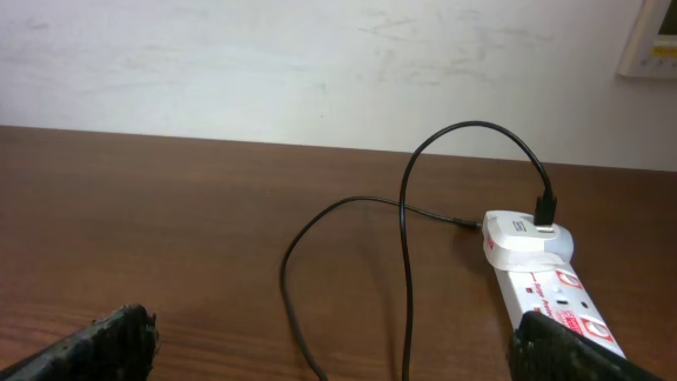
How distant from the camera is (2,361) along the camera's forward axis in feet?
0.904

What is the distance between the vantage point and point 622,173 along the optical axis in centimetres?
57.6

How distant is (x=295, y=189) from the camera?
0.507 metres

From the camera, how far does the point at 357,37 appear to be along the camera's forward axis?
0.543 m

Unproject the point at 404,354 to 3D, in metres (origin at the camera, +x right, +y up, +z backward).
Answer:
(0.050, -0.123, -0.288)

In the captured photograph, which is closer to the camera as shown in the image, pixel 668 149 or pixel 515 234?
pixel 515 234

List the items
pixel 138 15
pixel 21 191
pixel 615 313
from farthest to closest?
pixel 138 15 > pixel 21 191 > pixel 615 313

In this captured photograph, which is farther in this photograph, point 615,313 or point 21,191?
point 21,191

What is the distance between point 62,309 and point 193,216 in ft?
0.518

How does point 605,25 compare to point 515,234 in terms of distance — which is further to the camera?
point 605,25

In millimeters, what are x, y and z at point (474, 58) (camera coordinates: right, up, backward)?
(192, 188, -539)

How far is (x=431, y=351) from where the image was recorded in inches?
11.58

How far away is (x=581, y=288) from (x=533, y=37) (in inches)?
13.98

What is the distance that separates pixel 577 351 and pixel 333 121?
0.557 meters

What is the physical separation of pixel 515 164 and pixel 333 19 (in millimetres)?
352

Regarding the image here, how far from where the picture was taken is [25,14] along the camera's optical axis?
0.579 m

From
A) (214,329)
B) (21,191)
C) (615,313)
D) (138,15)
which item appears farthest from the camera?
(138,15)

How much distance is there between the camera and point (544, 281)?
0.326 meters

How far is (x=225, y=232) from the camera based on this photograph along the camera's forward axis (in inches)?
16.60

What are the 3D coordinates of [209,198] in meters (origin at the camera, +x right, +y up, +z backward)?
(-0.164, -0.010, -0.484)

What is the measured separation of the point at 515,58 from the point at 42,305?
612 mm

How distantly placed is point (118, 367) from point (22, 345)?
0.967ft

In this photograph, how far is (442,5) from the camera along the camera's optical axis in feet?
1.675
